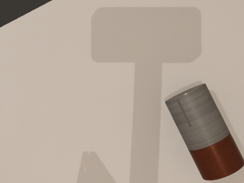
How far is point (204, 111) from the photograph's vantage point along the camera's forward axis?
0.18 m

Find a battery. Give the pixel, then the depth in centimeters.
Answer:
(205, 133), 18.3 centimeters

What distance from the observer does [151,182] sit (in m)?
0.21

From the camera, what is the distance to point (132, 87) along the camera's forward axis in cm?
20.9

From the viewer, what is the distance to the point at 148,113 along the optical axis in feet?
0.69
